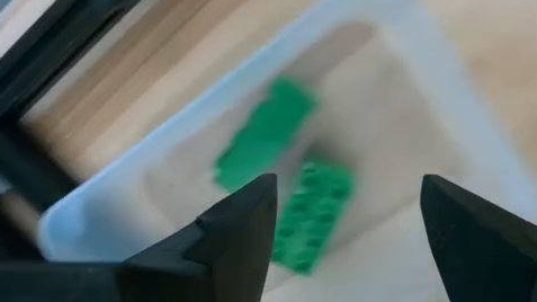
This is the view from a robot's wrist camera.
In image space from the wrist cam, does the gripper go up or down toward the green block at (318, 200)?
The answer is down.

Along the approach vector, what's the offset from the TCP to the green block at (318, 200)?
Roughly 0.071 metres ahead of the tips.

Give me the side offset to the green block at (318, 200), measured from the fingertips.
That's 0.012 metres left.

